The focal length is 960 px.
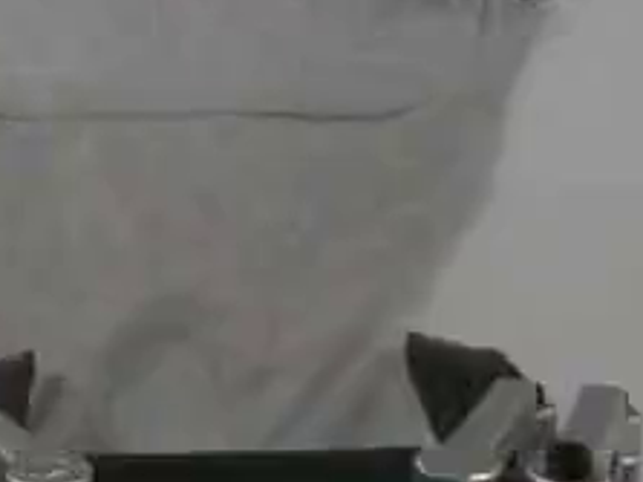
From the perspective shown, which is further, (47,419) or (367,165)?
(367,165)

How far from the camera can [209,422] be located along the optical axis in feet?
0.735

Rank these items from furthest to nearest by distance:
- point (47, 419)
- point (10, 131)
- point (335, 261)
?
point (10, 131), point (335, 261), point (47, 419)

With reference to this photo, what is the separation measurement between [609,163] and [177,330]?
0.451 feet

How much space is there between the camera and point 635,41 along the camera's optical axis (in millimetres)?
337

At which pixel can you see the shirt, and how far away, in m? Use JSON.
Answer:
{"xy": [136, 56], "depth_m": 0.333}

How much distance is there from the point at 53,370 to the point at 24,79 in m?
0.131

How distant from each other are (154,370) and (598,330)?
0.358ft

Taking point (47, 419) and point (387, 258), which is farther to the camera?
point (387, 258)

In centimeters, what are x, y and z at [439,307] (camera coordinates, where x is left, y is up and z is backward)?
(-2.9, -1.6, -25.0)

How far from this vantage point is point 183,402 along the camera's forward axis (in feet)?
0.747

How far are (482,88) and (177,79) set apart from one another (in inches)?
4.00

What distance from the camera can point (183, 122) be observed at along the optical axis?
11.99 inches

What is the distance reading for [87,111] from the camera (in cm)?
30.8

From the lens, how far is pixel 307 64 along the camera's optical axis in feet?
1.071

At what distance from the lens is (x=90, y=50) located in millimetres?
335

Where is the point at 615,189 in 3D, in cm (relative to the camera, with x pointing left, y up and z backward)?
(-8.2, 1.5, -28.2)

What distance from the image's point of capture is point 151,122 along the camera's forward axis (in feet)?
0.998
